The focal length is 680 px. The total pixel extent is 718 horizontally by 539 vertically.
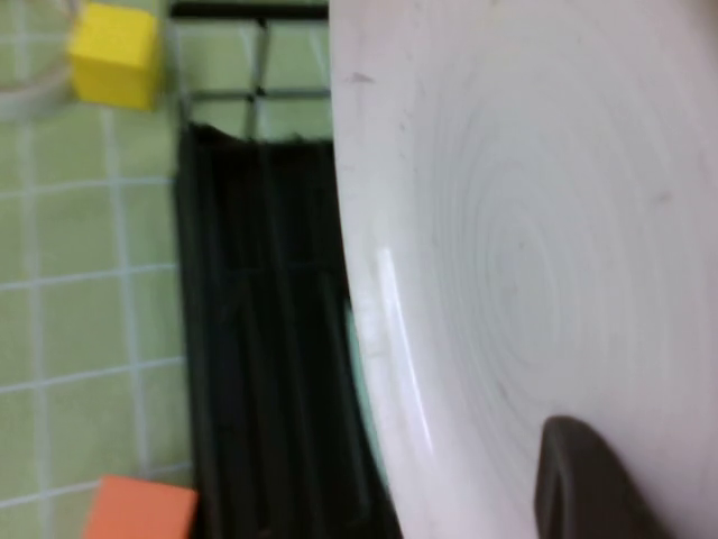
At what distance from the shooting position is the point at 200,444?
0.29 meters

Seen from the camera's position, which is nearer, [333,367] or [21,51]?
[333,367]

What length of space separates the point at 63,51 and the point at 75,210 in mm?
97

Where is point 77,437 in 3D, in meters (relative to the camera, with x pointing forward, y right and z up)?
(0.302, -0.123, -0.067)

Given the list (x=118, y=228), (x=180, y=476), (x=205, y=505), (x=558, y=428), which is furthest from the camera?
(x=118, y=228)

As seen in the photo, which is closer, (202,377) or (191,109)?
(202,377)

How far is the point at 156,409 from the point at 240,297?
0.209 feet

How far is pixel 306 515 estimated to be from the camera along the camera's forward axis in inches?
11.24

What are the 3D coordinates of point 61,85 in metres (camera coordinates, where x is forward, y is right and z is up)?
(0.352, -0.152, 0.102)

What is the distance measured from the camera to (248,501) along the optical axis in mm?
280

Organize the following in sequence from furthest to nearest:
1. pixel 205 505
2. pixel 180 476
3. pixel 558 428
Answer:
1. pixel 180 476
2. pixel 205 505
3. pixel 558 428

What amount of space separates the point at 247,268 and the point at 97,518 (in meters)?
0.12

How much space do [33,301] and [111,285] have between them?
0.114 ft

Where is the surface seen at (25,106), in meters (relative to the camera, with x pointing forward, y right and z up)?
(0.347, -0.168, 0.090)

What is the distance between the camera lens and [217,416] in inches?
11.44

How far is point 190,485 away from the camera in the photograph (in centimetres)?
30.5

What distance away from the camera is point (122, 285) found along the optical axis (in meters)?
0.33

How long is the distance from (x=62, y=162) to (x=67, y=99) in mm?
37

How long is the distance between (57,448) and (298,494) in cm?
10.7

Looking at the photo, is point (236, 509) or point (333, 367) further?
point (333, 367)

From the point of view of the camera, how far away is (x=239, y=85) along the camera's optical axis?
1.276 ft

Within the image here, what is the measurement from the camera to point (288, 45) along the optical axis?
0.41 m

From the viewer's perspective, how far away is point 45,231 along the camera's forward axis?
13.11 inches
